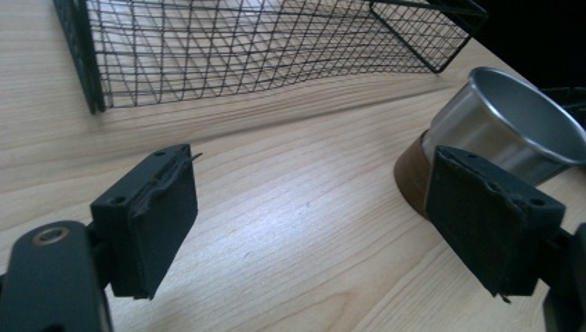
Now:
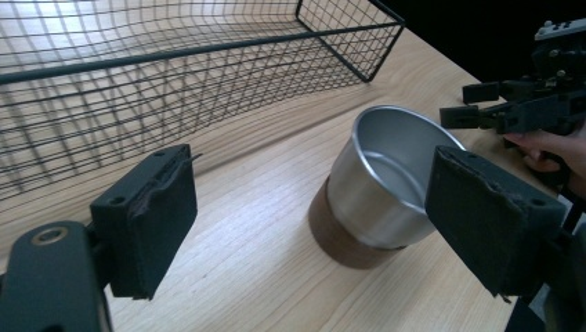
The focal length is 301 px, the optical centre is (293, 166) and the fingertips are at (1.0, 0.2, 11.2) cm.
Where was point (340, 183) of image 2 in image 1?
[453, 129]
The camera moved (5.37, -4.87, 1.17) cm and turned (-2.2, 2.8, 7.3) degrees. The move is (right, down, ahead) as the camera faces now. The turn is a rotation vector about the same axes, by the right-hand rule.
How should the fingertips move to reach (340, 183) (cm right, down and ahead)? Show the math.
Match in image 1: (453, 129)
Lens distortion: small
With the camera's turn undone = (453, 129) rotated by (2.2, -2.8, -7.3) degrees = (429, 99)
Shift in x = 429 - 340 = 89 px
Pixels from centre = 429 - 293 = 136 px
Depth = (focal length * move right - pixels from centre * move ahead) / shift = (301 * 5.37 - 136 * 1.17) / 89 = (1616.37 - 159.12) / 89 = 1457.25 / 89 = 16.4 cm
Right of the camera = (x - centre x) * depth / focal length = (340 - 293) * 16.4 / 301 = 2.6 cm
Down from the camera = (y - centre y) * depth / focal length = (183 - 166) * 16.4 / 301 = 0.9 cm
Offset = (right, down, depth) - fingertips = (2.6, 0.9, 16.4) - (1.0, 0.2, 11.2) = (1.6, 0.7, 5.2) cm
Between the fingers? no
